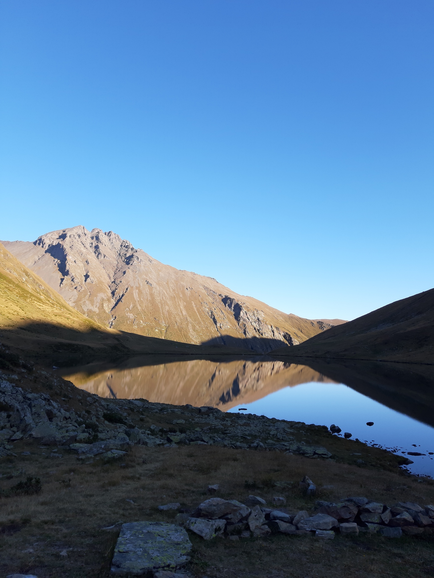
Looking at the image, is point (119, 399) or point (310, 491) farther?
point (119, 399)

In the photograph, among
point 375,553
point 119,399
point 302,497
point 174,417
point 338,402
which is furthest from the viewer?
point 338,402

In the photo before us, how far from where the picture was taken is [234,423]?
46.8m

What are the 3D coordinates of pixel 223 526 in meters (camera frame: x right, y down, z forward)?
(0.27, 9.47, 13.02)

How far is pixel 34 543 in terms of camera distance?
1135 centimetres

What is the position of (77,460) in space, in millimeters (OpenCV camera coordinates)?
(-9920, 12225, 23203)

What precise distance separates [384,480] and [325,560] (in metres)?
14.7

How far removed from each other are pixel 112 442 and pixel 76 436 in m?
3.22

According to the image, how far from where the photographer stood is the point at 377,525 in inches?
549

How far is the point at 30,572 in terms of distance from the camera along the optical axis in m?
9.56

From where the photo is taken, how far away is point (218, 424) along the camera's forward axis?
45.2 metres

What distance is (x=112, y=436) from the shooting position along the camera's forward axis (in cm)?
3016

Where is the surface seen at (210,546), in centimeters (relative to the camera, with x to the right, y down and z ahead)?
(-23, 940, 1191)

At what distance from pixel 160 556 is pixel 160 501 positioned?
625 cm

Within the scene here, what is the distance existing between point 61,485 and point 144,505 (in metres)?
5.44

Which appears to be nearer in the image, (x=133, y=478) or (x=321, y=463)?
(x=133, y=478)

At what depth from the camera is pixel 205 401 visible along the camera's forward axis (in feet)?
241

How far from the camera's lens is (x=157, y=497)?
55.0 ft

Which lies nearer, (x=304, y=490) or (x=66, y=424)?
(x=304, y=490)

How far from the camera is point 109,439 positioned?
2897 centimetres

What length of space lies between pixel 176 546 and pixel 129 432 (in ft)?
76.8

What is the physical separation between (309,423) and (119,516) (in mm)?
45039

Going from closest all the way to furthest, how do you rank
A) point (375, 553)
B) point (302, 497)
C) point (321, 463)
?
point (375, 553)
point (302, 497)
point (321, 463)
